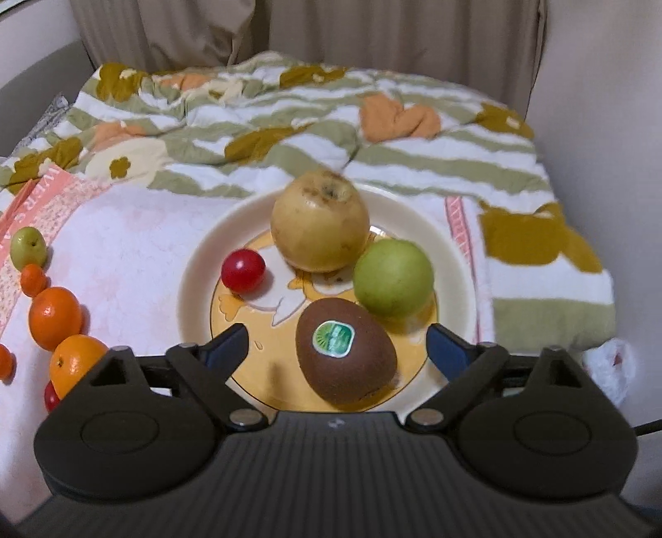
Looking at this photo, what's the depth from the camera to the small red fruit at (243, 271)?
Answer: About 20.6 centimetres
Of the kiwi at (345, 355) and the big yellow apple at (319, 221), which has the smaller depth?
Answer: The kiwi
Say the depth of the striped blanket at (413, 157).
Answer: About 65.6 centimetres
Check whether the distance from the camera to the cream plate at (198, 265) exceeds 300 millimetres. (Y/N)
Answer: N
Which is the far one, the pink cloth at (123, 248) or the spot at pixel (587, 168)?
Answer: The spot at pixel (587, 168)
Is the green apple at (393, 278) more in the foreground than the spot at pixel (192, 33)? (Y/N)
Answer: Y
